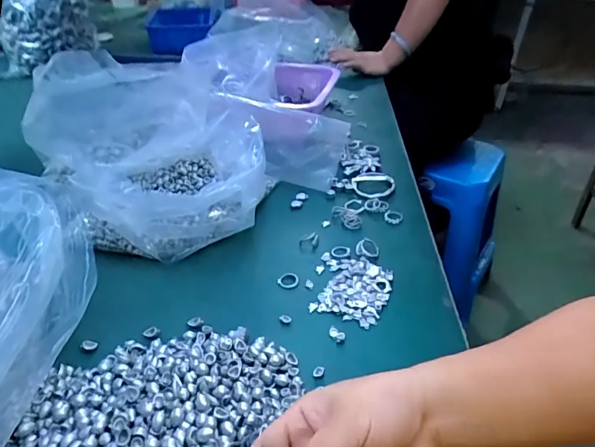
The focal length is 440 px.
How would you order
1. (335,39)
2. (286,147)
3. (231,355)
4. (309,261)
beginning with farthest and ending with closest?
(335,39), (286,147), (309,261), (231,355)

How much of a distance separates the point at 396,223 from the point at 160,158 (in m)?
0.306

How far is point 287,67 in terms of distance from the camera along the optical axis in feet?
2.543

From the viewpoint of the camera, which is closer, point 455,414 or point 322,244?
point 455,414

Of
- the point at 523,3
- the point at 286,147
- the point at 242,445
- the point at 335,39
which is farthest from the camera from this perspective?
the point at 523,3

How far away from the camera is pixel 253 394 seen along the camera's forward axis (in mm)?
350

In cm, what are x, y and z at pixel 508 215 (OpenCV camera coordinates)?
(69.1, -2.5, 144.4)

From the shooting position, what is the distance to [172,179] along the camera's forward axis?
1.773 ft

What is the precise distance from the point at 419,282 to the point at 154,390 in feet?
0.912

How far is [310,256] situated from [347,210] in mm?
98

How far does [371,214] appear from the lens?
22.11 inches

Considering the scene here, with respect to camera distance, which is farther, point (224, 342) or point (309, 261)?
point (309, 261)

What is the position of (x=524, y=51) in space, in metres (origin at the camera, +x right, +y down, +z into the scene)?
(0.769, -0.581, 1.493)

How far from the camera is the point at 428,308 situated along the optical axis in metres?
0.441

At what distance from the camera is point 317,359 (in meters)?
0.385

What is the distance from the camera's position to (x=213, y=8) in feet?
4.857

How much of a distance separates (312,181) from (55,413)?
409mm

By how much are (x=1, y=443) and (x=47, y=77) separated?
0.385 m

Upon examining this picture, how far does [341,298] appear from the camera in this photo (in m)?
0.444

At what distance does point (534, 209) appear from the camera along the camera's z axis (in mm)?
1503

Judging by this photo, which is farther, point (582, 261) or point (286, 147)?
point (582, 261)

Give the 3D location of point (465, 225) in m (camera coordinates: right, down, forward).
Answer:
(0.414, 0.005, 1.084)

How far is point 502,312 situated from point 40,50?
1.439m
